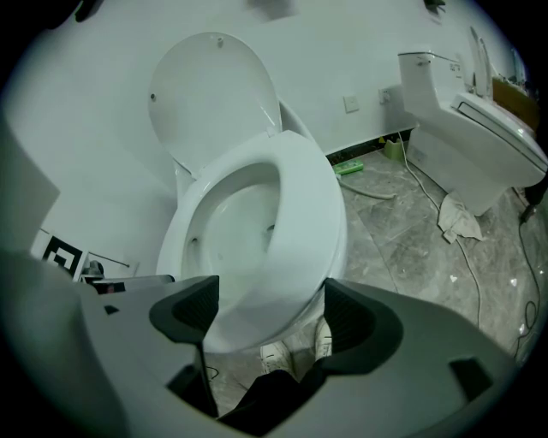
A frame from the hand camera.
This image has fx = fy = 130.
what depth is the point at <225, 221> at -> I'd say 37.4 cm.
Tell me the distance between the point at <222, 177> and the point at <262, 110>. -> Straight line: 20.4 cm.
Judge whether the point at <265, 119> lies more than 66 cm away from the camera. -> no
